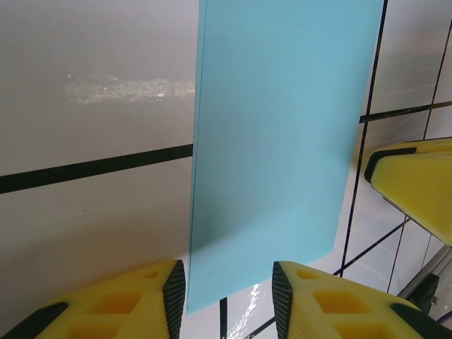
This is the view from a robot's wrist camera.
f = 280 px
Operator: up or down, tool frame, gripper line to the light turquoise sheet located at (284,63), how far
(Unit: inches) Reply in plain English.
Robot: From the hand camera's perspective, the light turquoise sheet is offset from the gripper centerline by 2.4 inches up.
Operator: Please report the distance between the lens and the light turquoise sheet. (Unit: inches) Reply in plain English.
Robot: By my estimate, the light turquoise sheet is 4.1 inches from the camera.
Operator: Tell me which way, left or right, the TCP should go for the light turquoise sheet. Reply in plain English.
Robot: To center on the light turquoise sheet, the arm must translate right.
